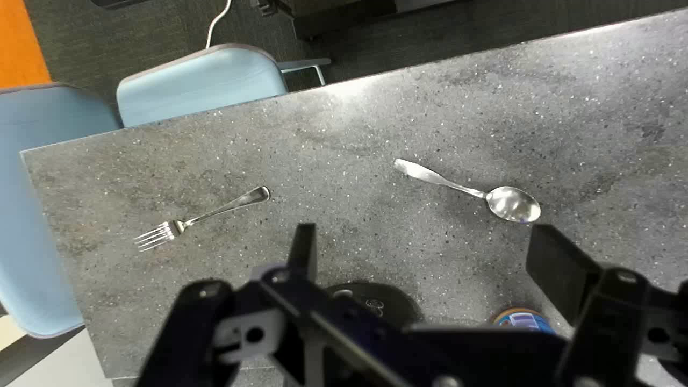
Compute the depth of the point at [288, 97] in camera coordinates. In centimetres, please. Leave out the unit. 47.3
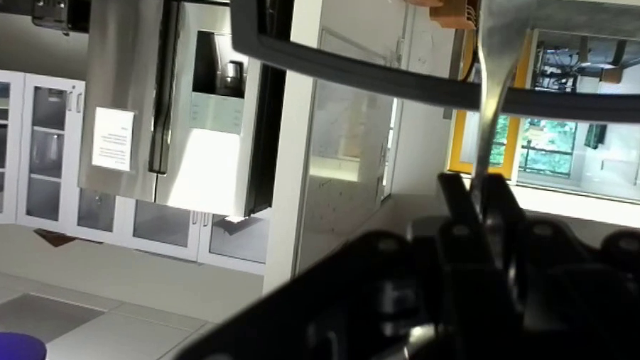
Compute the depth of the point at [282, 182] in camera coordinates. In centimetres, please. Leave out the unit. 264.6
